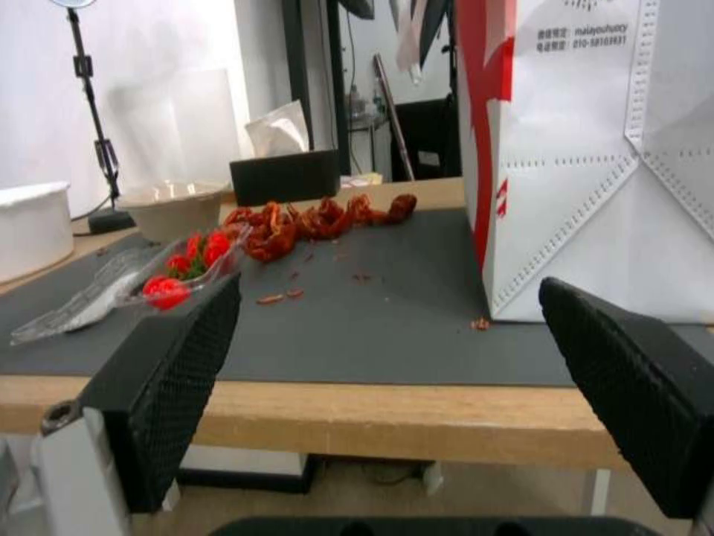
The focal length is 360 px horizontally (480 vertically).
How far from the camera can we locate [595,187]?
0.262 metres

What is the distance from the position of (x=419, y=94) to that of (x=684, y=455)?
9.347 ft

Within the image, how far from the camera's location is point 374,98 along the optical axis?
2.719 m

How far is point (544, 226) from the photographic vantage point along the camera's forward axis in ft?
0.902

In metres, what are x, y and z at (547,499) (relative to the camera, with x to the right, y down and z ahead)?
(0.576, 0.526, 1.088)

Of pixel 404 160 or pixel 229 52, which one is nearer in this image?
pixel 229 52

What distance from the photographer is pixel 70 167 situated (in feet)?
3.149

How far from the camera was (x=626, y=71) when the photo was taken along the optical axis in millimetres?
242

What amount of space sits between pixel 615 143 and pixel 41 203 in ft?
2.416

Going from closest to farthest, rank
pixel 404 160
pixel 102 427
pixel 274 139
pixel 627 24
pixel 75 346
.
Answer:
1. pixel 102 427
2. pixel 627 24
3. pixel 75 346
4. pixel 274 139
5. pixel 404 160

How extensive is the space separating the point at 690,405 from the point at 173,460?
109mm

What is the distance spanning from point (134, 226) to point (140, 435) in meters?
0.841

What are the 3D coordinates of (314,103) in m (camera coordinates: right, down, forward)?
(-0.138, -0.396, 1.152)

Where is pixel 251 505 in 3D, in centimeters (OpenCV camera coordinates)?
(-35.2, 58.7, 118.2)

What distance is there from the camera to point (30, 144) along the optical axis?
3.147 ft

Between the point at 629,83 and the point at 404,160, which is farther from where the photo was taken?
the point at 404,160

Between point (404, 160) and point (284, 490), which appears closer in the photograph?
point (284, 490)

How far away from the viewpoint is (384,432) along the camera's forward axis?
230 mm

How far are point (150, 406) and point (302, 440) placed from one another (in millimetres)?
184

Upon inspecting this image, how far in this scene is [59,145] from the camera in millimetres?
947

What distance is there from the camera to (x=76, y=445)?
0.063m

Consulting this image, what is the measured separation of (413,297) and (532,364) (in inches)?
5.14

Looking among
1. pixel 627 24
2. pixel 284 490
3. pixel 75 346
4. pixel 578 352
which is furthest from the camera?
pixel 284 490
